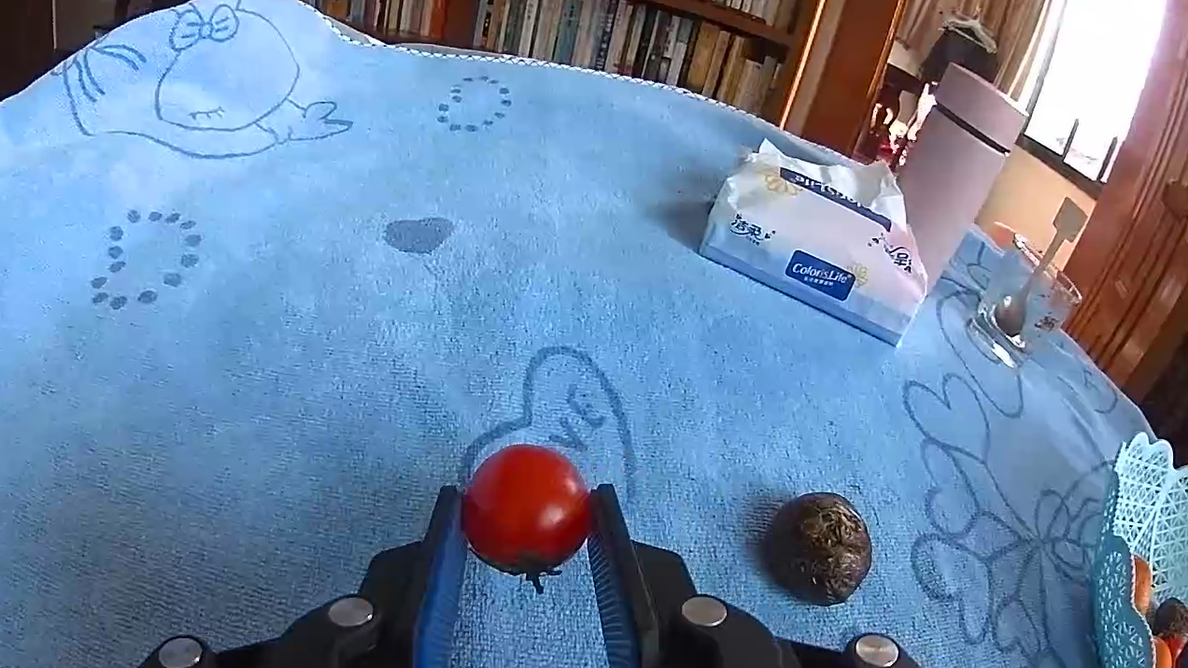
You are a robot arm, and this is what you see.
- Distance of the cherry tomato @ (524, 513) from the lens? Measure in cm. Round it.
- ~11cm.
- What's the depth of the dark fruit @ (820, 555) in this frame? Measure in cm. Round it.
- ~15cm.
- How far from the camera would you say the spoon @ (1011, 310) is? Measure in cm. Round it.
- ~30cm.
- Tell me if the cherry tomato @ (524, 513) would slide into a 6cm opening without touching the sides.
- Yes.
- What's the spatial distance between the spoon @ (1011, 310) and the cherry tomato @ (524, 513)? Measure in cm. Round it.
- ~40cm.
